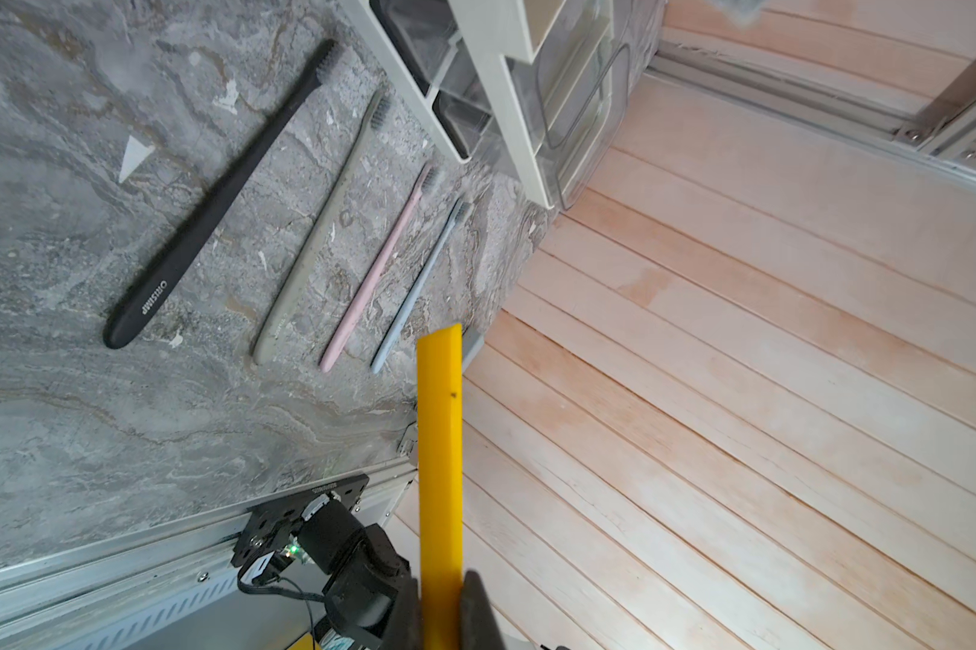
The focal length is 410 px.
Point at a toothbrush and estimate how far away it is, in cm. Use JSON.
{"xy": [381, 105], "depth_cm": 25.0}
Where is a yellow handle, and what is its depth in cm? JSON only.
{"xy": [441, 384], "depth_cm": 8.4}
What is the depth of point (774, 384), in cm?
58.6
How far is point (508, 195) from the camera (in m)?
0.463
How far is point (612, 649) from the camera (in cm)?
65.1
